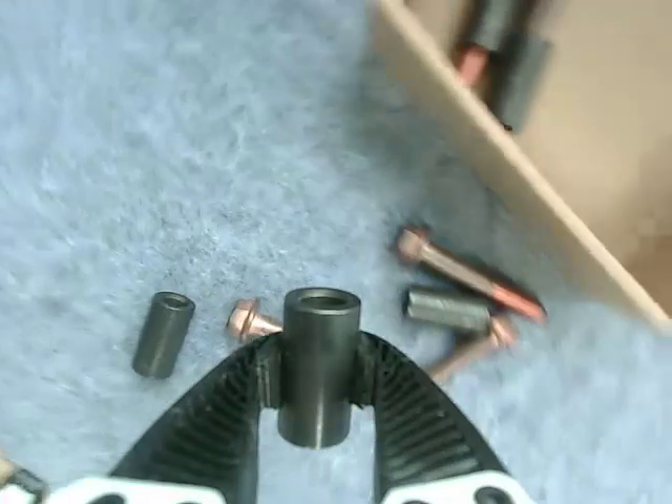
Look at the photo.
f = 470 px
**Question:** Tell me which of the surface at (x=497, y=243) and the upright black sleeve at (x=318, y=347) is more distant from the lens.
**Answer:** The surface at (x=497, y=243).

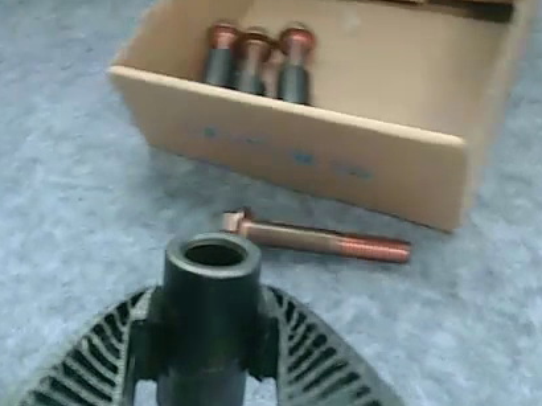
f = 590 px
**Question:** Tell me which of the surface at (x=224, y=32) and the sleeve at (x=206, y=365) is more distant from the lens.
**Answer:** The surface at (x=224, y=32).

